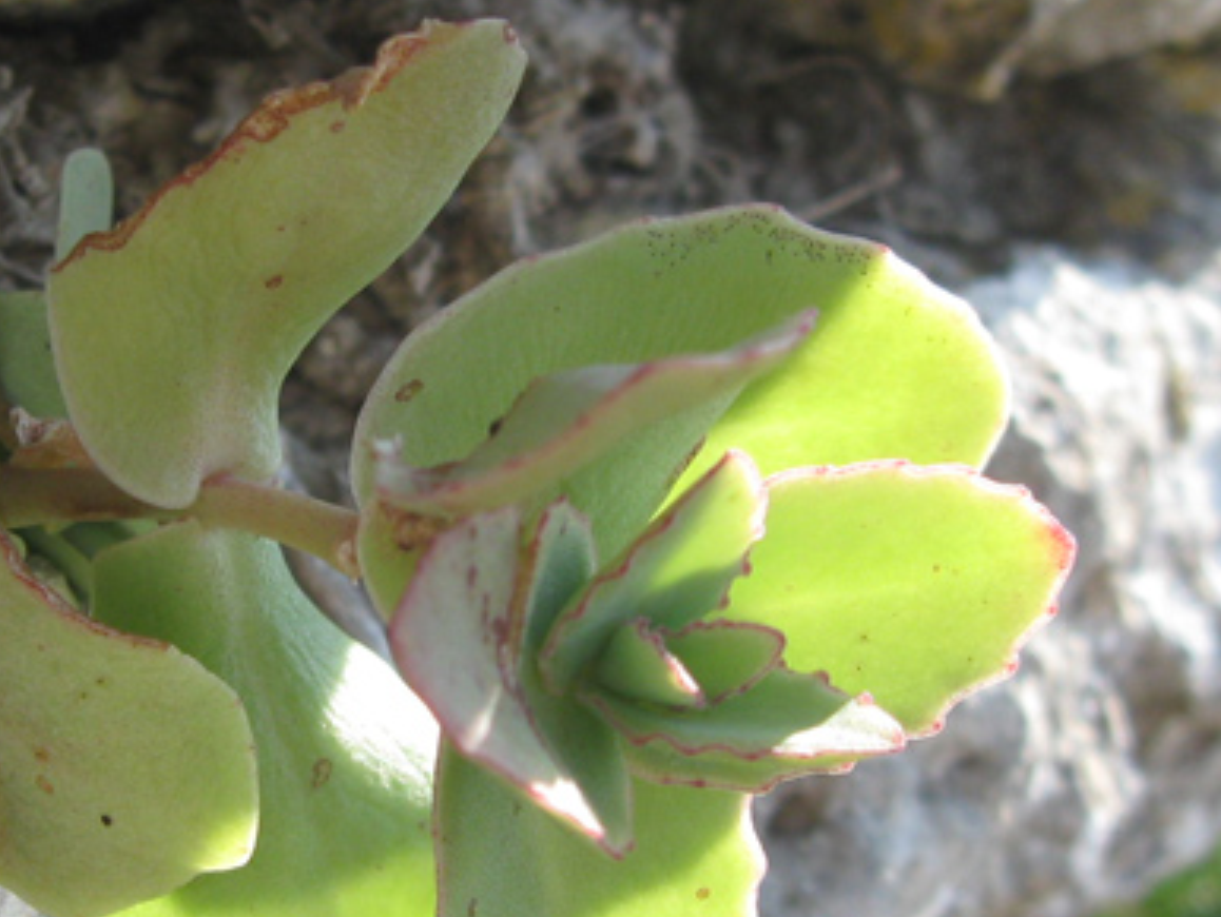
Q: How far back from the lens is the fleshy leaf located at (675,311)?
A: Looks like 215 millimeters.
